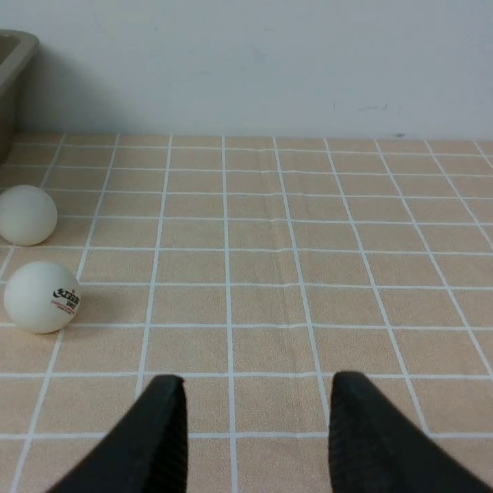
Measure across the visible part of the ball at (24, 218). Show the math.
Physical size ≈ 4.0 cm
Opposite edges: (24, 185), (24, 245)
Apparent size = 245 - 185 = 60 px
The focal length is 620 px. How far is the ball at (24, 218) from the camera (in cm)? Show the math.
Distance = focal length × physical size / apparent size = 620 × 4.0 / 60 = 41.3 cm
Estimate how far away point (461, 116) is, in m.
0.59
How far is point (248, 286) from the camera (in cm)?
39.6
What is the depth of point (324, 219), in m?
0.47
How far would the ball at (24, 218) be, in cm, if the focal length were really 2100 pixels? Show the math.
Distance = focal length × physical size / apparent size = 2100 × 4.0 / 60 = 140.0 cm
